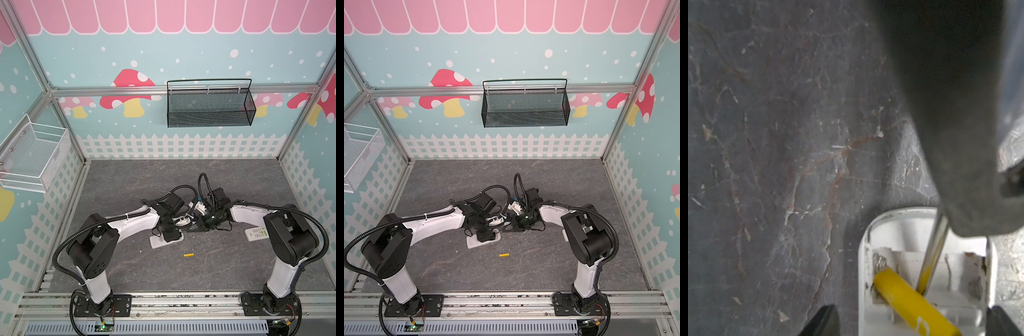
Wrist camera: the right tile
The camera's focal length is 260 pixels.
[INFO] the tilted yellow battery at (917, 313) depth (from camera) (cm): 9.0
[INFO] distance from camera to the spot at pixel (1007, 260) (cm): 10.6
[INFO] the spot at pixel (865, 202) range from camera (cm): 12.0
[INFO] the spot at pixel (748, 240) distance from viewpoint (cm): 13.8
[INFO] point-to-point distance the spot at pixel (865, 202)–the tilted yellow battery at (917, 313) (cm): 4.8
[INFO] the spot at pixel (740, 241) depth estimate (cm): 13.9
